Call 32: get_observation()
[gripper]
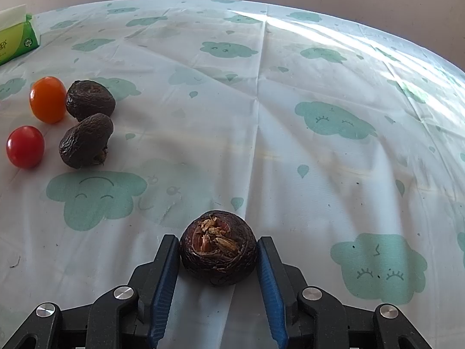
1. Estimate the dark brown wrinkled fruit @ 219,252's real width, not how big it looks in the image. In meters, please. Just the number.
0.03
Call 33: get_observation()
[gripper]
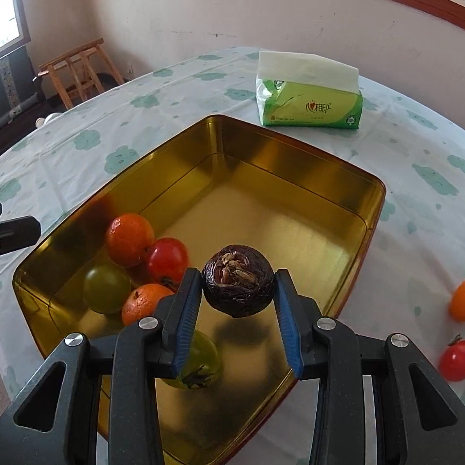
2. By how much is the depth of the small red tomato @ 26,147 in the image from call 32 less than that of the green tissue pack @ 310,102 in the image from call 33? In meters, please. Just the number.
0.13
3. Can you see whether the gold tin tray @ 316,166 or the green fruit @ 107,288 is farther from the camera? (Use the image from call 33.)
gold tin tray
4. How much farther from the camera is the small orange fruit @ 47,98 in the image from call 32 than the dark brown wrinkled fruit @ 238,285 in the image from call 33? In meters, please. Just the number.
0.07
